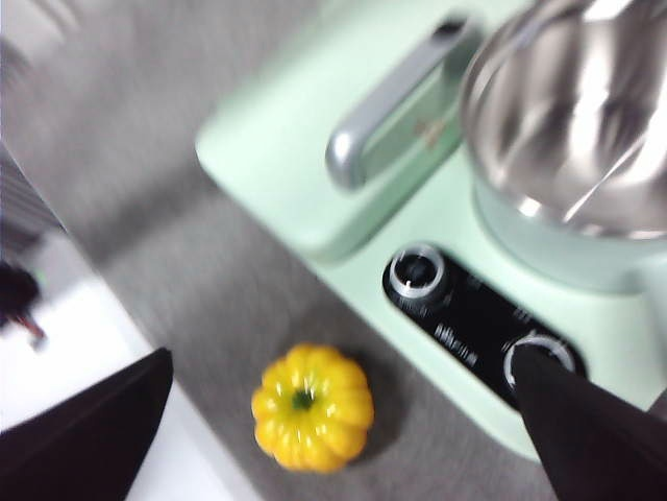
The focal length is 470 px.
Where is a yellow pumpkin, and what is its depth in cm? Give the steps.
Pixel: (314, 412)
Endpoints: (252, 403), (373, 412)
Apparent size = √((373 − 252)² + (412 − 403)²) = 121 px
Actual size ≈ 8.0 cm
Depth = focal length × actual size / apparent size = 470 × 8.0 / 121 = 31.1 cm
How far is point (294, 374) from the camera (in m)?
0.308
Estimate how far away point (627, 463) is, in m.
0.079
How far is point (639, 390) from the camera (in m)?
0.244
